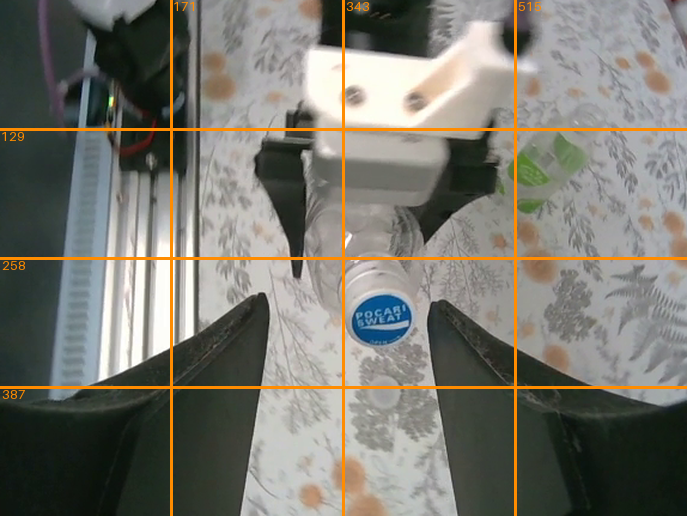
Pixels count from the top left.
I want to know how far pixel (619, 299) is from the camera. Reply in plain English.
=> From where the picture was taken, pixel (619, 299) is about 21in away.
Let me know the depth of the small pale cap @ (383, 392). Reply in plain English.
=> Measured from the camera, the small pale cap @ (383, 392) is 18in away.
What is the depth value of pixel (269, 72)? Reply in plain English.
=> In this image, the depth of pixel (269, 72) is roughly 23in.
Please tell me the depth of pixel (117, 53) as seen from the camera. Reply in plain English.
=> Pixel (117, 53) is at a depth of 17in.
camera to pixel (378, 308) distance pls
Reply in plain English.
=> From the lens, pixel (378, 308) is about 7in away.
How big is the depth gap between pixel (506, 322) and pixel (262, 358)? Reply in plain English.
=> Relative to pixel (262, 358), pixel (506, 322) is further back by 15in.
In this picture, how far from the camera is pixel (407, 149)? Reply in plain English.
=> The distance from the camera to pixel (407, 149) is 6in.
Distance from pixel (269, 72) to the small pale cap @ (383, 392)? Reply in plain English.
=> Pixel (269, 72) lies at a distance from the small pale cap @ (383, 392) of about 16in.
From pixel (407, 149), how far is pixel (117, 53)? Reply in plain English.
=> The vector from pixel (407, 149) to pixel (117, 53) has a length of 16in.
